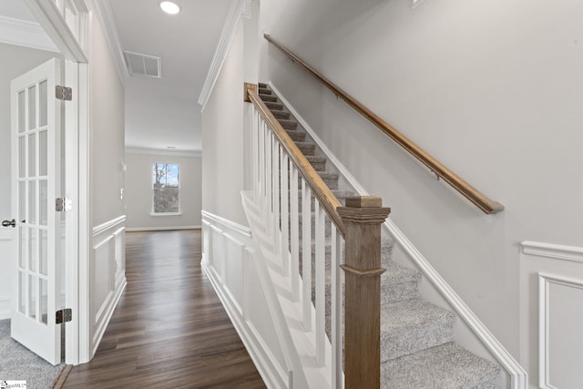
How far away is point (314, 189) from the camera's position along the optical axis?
1239 millimetres

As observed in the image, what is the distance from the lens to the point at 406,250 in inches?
81.0

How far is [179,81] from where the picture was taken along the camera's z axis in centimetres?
405

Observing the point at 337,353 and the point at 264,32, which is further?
the point at 264,32

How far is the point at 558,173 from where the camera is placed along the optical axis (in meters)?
1.31

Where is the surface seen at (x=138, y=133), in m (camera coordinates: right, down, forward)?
(-3.82, -1.53, 7.27)

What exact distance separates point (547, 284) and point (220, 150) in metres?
2.92

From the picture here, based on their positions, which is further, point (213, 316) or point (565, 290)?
point (213, 316)

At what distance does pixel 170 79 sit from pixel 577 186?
426cm

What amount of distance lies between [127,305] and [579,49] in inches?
155

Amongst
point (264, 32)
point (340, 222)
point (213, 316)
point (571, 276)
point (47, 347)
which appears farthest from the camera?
point (264, 32)

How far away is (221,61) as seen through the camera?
321 cm

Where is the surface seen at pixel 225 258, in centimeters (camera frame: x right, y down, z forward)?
(-69, 66, 301)

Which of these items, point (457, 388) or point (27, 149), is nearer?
point (457, 388)

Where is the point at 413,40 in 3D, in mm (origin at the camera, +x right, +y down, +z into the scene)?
(854, -1081, 2037)

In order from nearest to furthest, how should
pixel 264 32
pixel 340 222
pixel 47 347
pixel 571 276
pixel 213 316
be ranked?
1. pixel 340 222
2. pixel 571 276
3. pixel 47 347
4. pixel 213 316
5. pixel 264 32

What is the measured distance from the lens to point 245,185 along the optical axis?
2.29m

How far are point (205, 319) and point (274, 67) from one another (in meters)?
3.52

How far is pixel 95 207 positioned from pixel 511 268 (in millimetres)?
2733

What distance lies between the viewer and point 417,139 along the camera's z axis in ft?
6.63

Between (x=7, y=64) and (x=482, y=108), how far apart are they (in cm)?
386

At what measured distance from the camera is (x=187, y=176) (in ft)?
33.6

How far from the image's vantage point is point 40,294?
2045 millimetres
